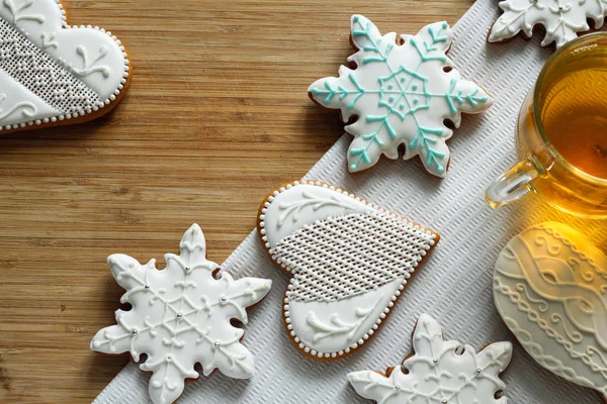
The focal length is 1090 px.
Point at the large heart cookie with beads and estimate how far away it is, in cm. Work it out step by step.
Position in the image: (339, 264)
Edges: (311, 181), (363, 342)
Size in the image = √((363 - 311)² + (342 - 181)²) = 169 px
Physical size ≈ 8.7 cm
Distance from the camera = focal length · physical size / size in the image = 1090 · 8.7 / 169 = 56.1 cm
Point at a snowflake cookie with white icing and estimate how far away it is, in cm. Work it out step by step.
Position in the image: (399, 96)
Edges: (318, 80), (478, 112)
Size in the image = √((478 - 318)² + (112 - 80)²) = 163 px
Physical size ≈ 8.4 cm
Distance from the camera = focal length · physical size / size in the image = 1090 · 8.4 / 163 = 56.2 cm
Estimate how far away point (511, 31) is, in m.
0.568
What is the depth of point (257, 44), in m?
0.577
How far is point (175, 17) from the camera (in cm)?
57.9
